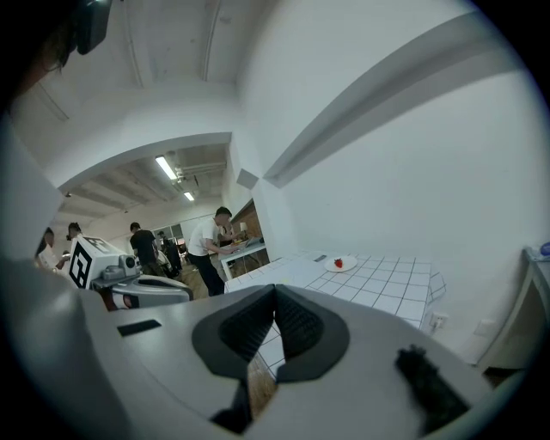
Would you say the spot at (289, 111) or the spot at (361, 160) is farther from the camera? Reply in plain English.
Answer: The spot at (289, 111) is more distant.
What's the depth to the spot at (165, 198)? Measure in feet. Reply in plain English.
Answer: It's roughly 14.4ft from the lens.
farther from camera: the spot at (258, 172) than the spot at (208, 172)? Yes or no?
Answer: no
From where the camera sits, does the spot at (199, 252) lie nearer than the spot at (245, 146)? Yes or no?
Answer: no
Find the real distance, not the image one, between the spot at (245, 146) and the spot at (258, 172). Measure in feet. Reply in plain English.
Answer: I get 1.1ft.
